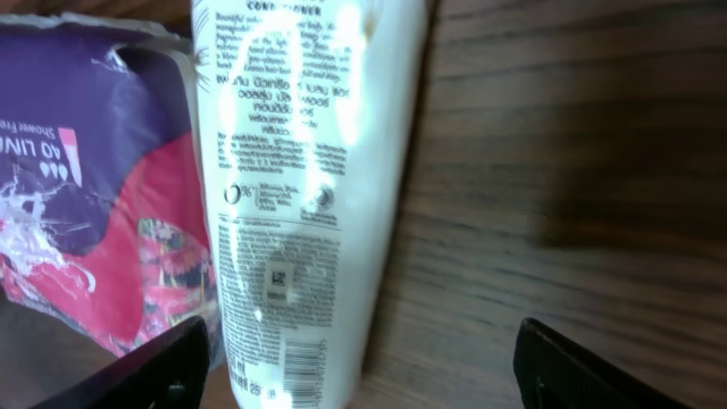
Quick one: depth of the tube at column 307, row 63? Round it. Spell it out. Nine centimetres
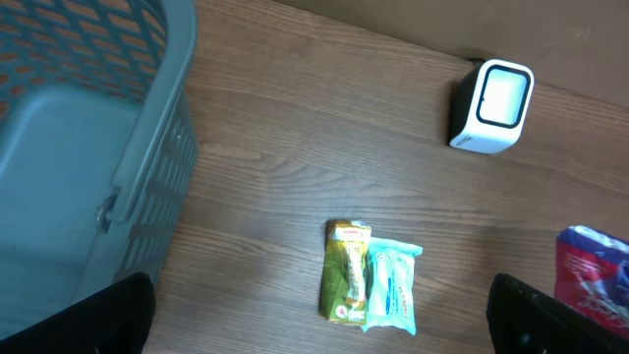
Quick one: depth of the grey plastic shopping basket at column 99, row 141? Round it. Spell it out. Forty-two centimetres
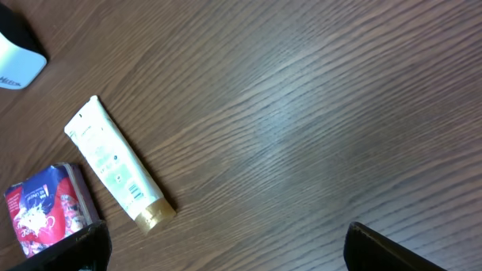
Quick one: depth of the tube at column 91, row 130? Round it. Spell it out. Thirty-seven centimetres
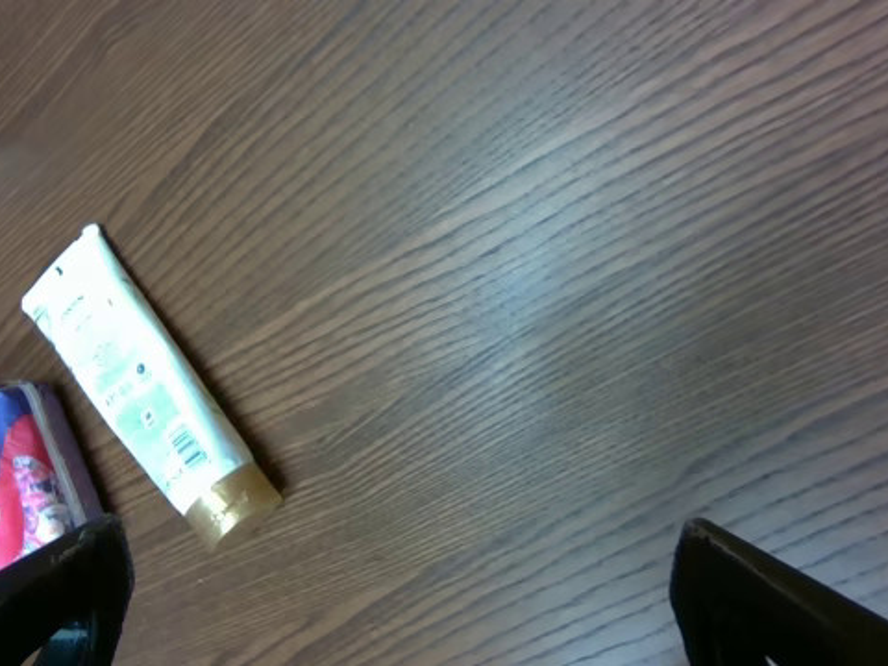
Quick one: depth of the tube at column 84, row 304? Round it. Spell it out. Thirty-seven centimetres
